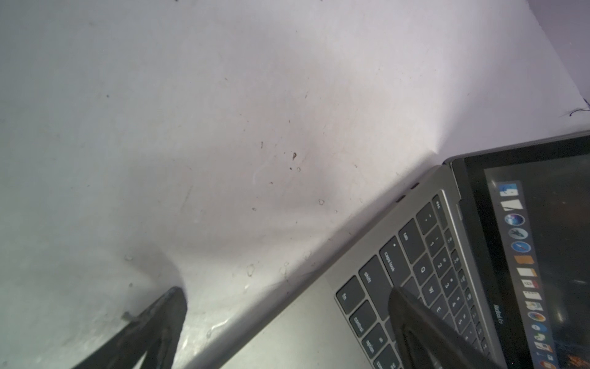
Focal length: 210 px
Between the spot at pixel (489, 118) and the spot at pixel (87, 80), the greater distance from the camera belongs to the spot at pixel (489, 118).
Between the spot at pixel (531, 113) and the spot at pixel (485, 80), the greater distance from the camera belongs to the spot at pixel (531, 113).
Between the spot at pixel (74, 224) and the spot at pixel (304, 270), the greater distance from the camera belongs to the spot at pixel (304, 270).
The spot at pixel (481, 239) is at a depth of 16.1 cm.
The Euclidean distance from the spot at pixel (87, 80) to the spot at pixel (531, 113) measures 34.2 cm.
